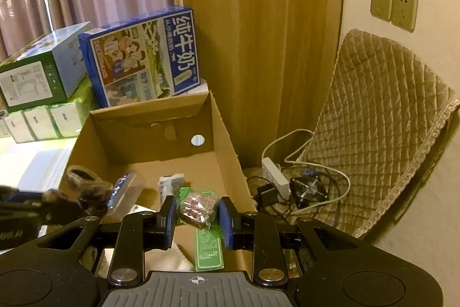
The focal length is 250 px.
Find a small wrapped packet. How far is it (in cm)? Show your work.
Position in the image: (198, 207)
Endpoints: (194, 227), (200, 192)
Span in pixels = √((200 - 194)² + (227 - 192)²) = 36 px
True span ≈ 1.9 cm
Distance = focal length × true span / span in pixels = 250 × 1.9 / 36 = 13.2 cm
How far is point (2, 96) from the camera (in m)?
0.487
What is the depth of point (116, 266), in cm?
6.0
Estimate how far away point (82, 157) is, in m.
0.347
